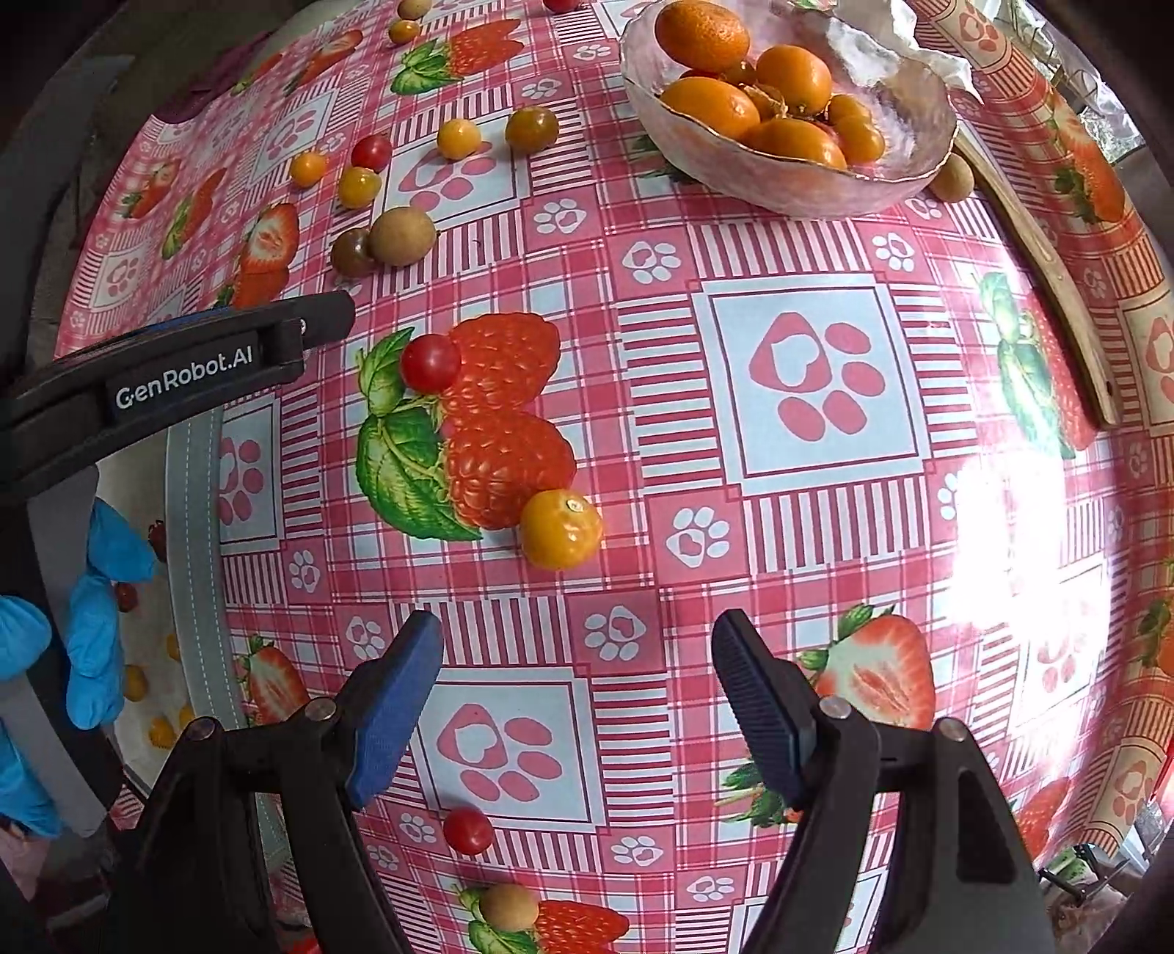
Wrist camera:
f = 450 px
Question: What's the 3D distance the grey tray at 193,558 to the red tomato at 431,362 (centimetres)? A rough figure will do. Tell me briefly.
Answer: Around 16 centimeters.

Question: Which is more close to camera, the yellow tomato at 562,529 or the grey tray at 193,558? Tell me briefly.
Answer: Closer: the yellow tomato

Question: width check, the yellow tomato at 562,529 vs 6 centimeters: is it wider
Answer: no

Question: How much distance separates the camera from the red tomato at 431,362 (centimetres)? A rough figure will do. Tell me briefly.
Answer: Roughly 14 centimeters from the viewpoint.

